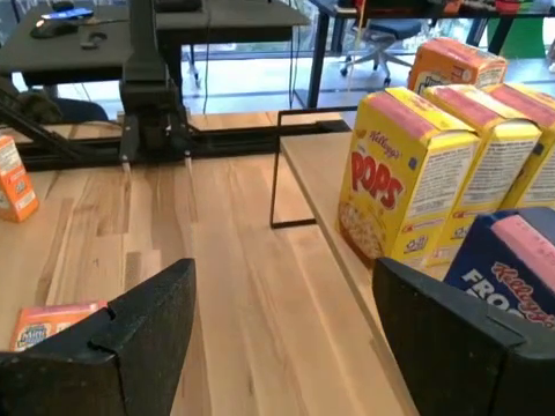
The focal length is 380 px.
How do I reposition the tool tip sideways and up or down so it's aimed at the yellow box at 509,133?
14.5 centimetres to the right, then 1.9 centimetres up
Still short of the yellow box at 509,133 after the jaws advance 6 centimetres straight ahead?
Yep
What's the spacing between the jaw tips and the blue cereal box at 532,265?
Roughly 9.9 centimetres
